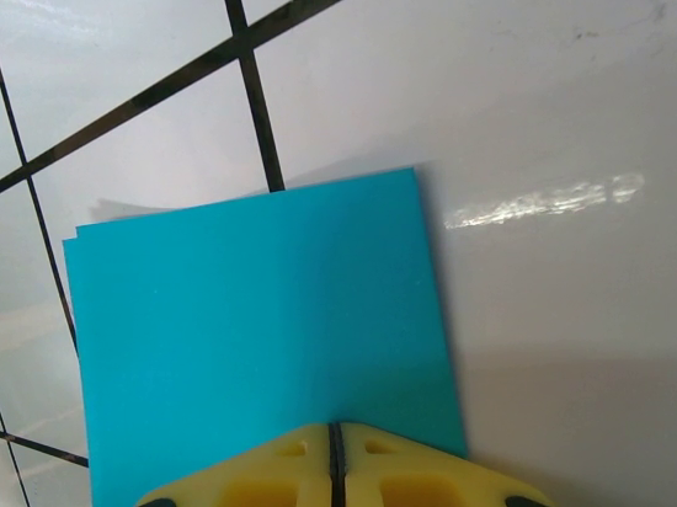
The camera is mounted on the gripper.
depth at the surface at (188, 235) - 10 cm
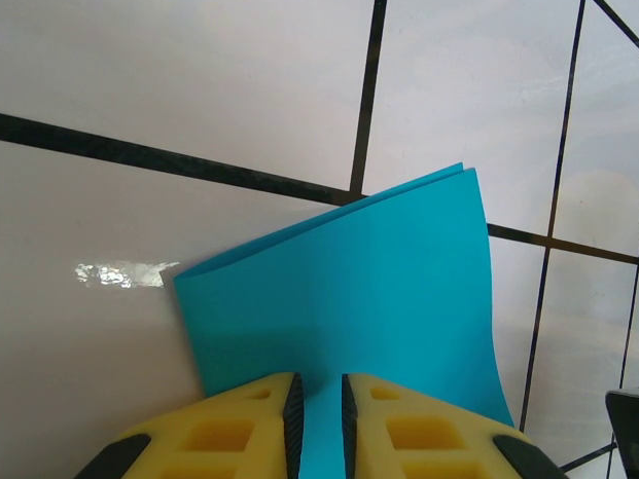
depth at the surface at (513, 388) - 15 cm
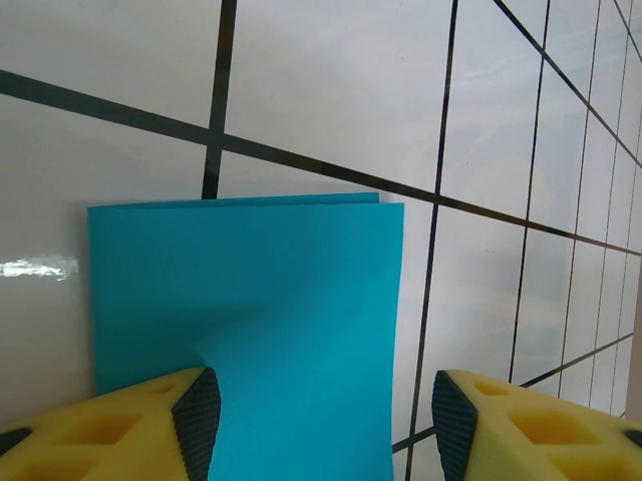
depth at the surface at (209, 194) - 9 cm
